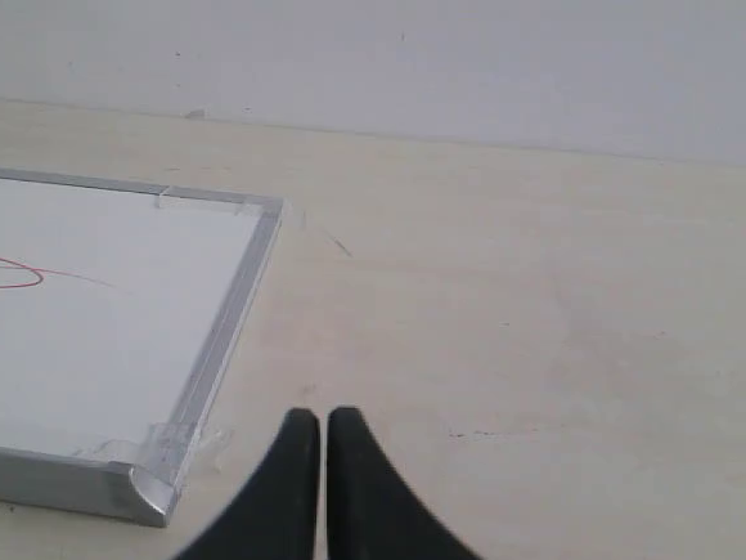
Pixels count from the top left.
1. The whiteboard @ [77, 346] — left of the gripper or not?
Yes.
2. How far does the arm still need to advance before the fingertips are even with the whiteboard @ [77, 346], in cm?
24.7 cm.
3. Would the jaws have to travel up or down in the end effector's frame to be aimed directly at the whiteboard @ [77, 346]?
Down.
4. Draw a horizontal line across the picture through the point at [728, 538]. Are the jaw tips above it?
Yes.
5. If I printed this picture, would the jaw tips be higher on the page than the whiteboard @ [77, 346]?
No.
